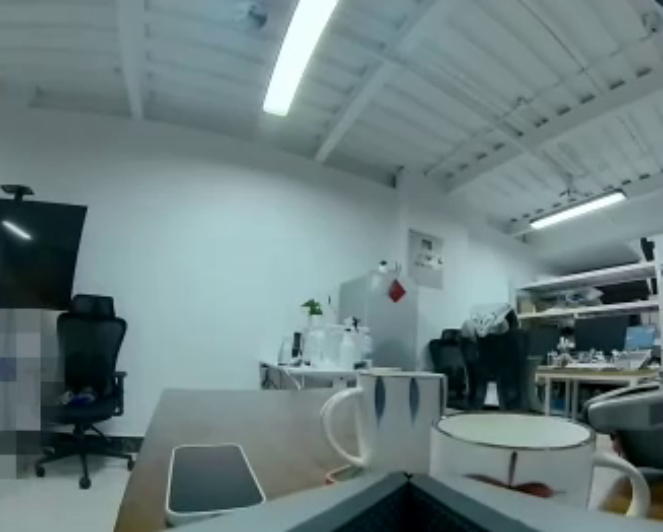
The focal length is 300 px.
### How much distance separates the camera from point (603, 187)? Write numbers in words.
two hundred eighty-eight centimetres

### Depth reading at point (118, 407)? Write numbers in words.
one hundred eighty-one centimetres

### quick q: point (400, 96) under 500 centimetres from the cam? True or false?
true

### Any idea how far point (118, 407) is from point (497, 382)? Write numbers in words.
two hundred fifty-six centimetres

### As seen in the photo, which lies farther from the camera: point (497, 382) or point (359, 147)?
point (359, 147)

